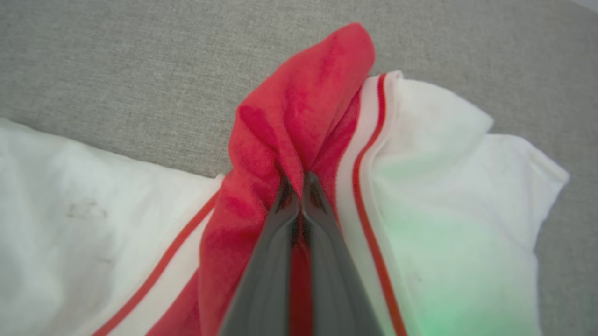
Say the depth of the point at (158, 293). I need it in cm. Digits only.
9.2

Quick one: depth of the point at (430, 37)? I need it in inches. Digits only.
5.5

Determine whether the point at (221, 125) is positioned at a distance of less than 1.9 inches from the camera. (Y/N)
N

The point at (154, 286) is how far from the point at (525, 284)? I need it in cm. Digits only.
17.8

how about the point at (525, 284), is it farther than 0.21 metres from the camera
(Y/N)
N

